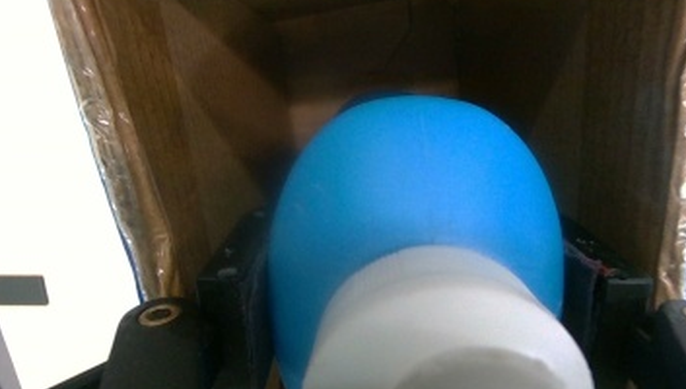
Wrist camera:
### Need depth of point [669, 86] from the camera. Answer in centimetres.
Somewhere near 6.7 centimeters.

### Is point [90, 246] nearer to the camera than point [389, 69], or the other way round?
I'd say point [389, 69].

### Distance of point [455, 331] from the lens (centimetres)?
Depth: 5.0 centimeters.

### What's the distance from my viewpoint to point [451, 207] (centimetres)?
Point [451, 207] sits about 7.1 centimeters away.

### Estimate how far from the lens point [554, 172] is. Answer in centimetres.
9.6 centimeters.

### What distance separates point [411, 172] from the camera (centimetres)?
7.2 centimeters.

